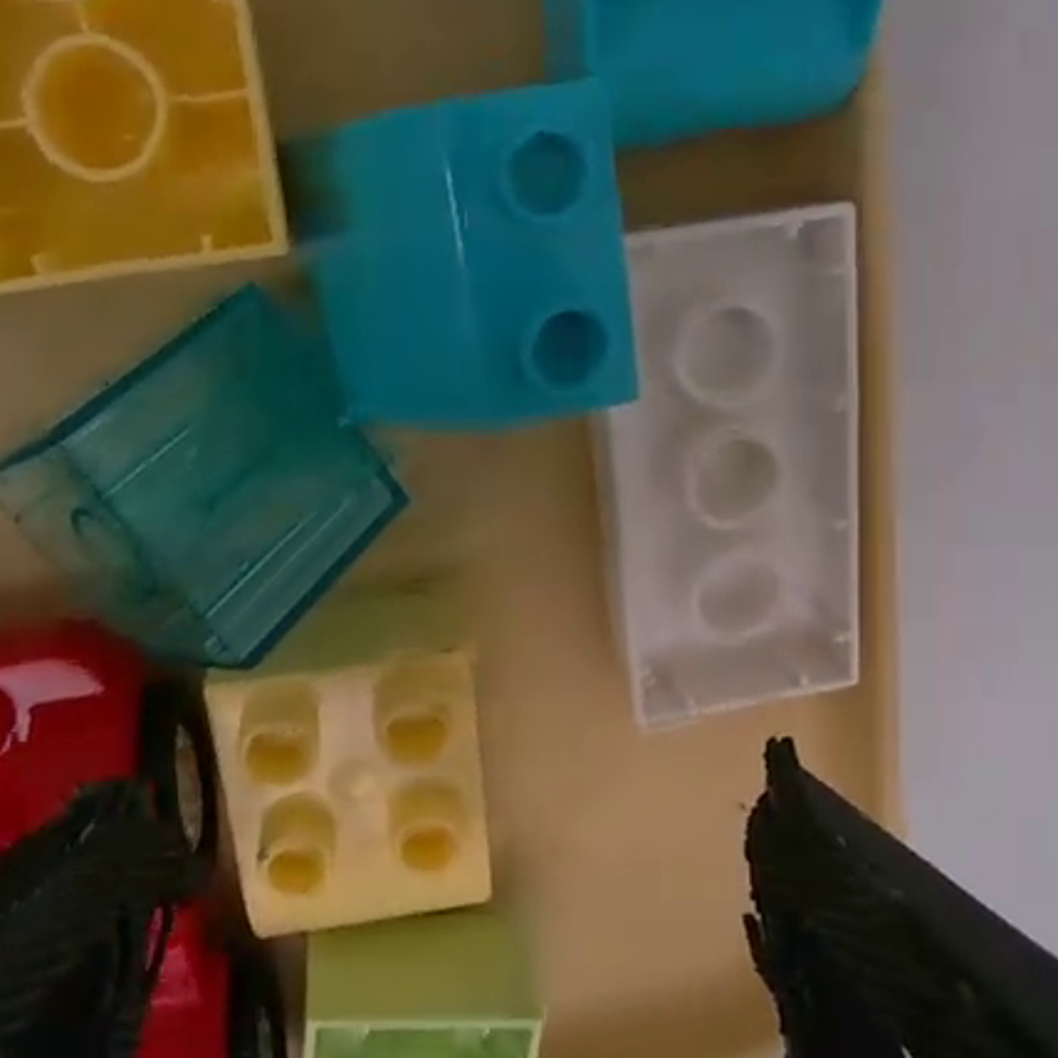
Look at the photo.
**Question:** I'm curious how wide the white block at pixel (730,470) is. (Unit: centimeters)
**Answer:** 3.4 centimeters

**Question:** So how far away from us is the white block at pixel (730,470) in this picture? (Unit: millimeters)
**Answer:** 122 millimeters

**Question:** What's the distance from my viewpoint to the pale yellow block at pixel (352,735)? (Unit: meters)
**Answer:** 0.120 meters

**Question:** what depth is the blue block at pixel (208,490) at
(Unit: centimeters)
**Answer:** 10.4 centimeters

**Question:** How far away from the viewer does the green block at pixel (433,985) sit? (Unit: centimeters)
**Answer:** 13.5 centimeters

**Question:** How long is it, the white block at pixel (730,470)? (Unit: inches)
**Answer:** 2.5 inches

